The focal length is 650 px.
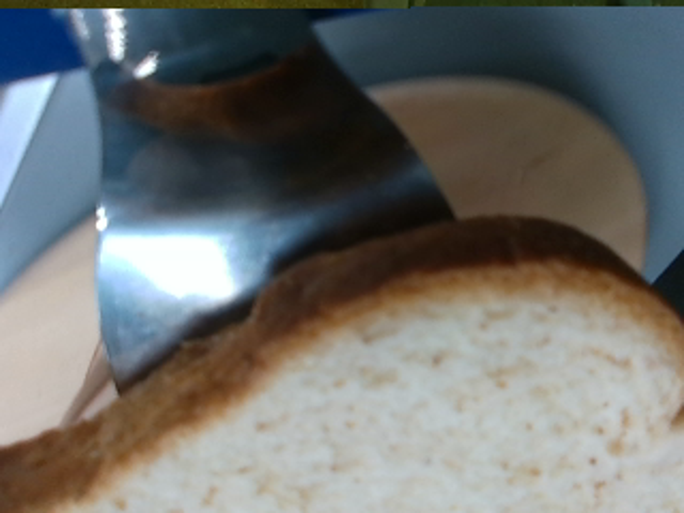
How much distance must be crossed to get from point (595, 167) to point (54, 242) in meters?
0.137

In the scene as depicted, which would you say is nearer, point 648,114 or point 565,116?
point 565,116

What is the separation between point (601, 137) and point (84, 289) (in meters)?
0.129

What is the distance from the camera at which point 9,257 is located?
16.8cm

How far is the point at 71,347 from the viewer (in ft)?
0.534

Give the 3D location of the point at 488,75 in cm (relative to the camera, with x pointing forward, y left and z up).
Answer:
(16.3, -3.4, 4.4)

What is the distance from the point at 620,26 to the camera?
0.533 feet

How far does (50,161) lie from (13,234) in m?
0.022

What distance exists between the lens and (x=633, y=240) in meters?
0.174

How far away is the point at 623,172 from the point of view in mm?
164

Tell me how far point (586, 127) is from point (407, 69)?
45 mm

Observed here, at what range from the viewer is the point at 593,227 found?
170 mm

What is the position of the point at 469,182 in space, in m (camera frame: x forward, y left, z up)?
(0.158, -0.028, 0.017)

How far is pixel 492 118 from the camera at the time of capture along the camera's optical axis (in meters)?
0.151

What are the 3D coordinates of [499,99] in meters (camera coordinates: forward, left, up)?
(0.150, -0.033, 0.035)

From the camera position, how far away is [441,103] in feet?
0.482

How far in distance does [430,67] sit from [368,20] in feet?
0.063

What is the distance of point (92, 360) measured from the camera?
165mm

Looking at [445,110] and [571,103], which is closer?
[445,110]
